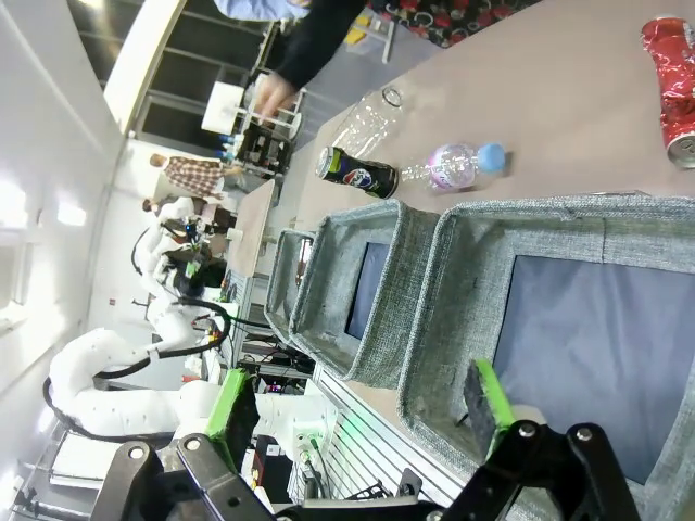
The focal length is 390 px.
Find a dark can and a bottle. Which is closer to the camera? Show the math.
Dark can: pixel (375, 178), depth ≈ 64.0 cm
Bottle: pixel (452, 168), depth ≈ 44.0 cm
Depths: 44.0 < 64.0
Answer: bottle
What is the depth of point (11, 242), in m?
2.23
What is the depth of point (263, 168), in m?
4.72
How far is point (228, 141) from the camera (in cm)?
510.2
